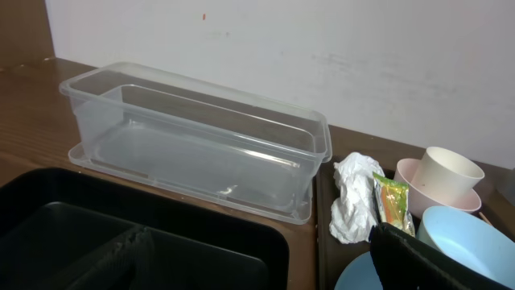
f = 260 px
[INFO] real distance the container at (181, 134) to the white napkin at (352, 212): 23.0 centimeters
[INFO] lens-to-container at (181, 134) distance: 30.3 centimeters
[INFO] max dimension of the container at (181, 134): 29.4 centimeters
